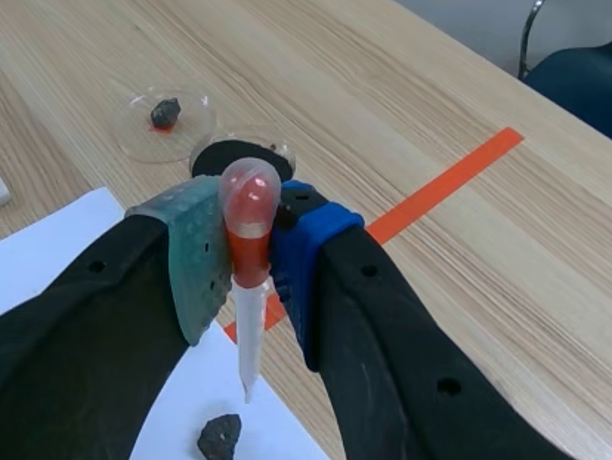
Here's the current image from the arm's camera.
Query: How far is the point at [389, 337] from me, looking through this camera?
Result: 74mm.
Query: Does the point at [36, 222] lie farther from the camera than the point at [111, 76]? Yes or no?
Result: No.
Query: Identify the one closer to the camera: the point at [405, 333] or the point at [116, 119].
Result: The point at [405, 333].
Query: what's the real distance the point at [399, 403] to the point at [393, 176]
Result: 437mm.
